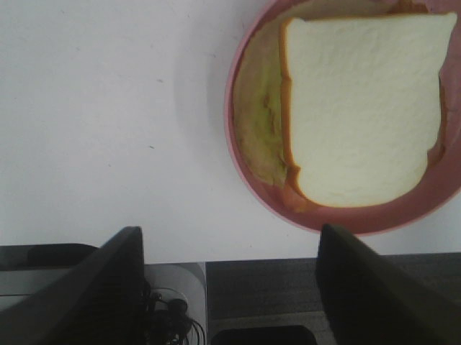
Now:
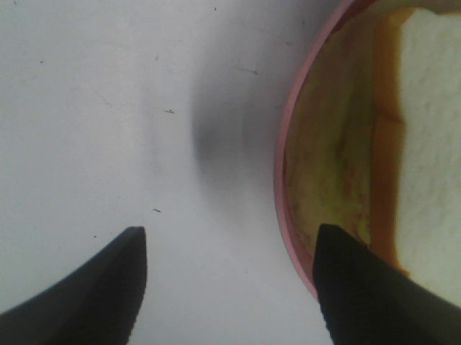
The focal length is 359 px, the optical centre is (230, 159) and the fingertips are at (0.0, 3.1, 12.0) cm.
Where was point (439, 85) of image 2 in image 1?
[308, 59]
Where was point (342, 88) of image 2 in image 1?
[264, 64]
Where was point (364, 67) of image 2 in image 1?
[275, 52]
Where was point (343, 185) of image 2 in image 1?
[270, 126]
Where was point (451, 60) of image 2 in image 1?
[314, 46]
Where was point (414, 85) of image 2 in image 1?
[295, 60]
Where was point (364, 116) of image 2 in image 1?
[277, 81]
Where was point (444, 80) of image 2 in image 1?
[311, 56]
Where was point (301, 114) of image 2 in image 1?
[241, 80]
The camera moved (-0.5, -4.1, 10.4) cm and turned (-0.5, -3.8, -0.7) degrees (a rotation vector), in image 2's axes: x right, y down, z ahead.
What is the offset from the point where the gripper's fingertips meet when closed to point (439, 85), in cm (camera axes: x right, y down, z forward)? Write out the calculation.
Match in image 1: (308, 59)
Lens distortion: small
Without the rotation = (308, 59) rotated by (0.5, 3.8, 0.7) degrees = (335, 55)
Shift in x = 335 - 439 = -104 px
Pixels from centre = 335 - 230 = 105 px
Depth = (focal length · move right - pixels from centre · move ahead) / shift = (359 · (-0.5) - 105 · 10.4) / (-104) = (-179.5 - 1092) / (-104) = -1271.5 / (-104) = 12.2 cm
Right of the camera = (x - centre x) · depth / focal length = (439 - 230) · 12.2 / 359 = 7.1 cm
Down from the camera = (y - centre y) · depth / focal length = (85 - 159) · 12.2 / 359 = -2.5 cm
Offset = (right, down, depth) - fingertips = (7.1, -2.5, 12.2) - (0.0, 3.1, 12.0) = (7.1, -5.6, 0.2) cm
Is that point where the fingertips would close? no
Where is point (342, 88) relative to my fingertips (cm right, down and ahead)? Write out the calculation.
Match in image 1: (264, 64)
Lens distortion: small
Without the rotation = (264, 64) rotated by (0.5, 3.8, 0.7) degrees = (290, 60)
Shift in x = 290 - 342 = -52 px
Pixels from centre = 290 - 230 = 60 px
Depth = (focal length · move right - pixels from centre · move ahead) / shift = (359 · (-0.5) - 60 · 10.4) / (-52) = (-179.5 - 624) / (-52) = -803.5 / (-52) = 15.5 cm
Right of the camera = (x - centre x) · depth / focal length = (342 - 230) · 15.5 / 359 = 4.8 cm
Down from the camera = (y - centre y) · depth / focal length = (88 - 159) · 15.5 / 359 = -3.1 cm
Offset = (right, down, depth) - fingertips = (4.8, -3.1, 15.5) - (0.0, 3.1, 12.0) = (4.8, -6.2, 3.5) cm
Is that point where the fingertips would close? no
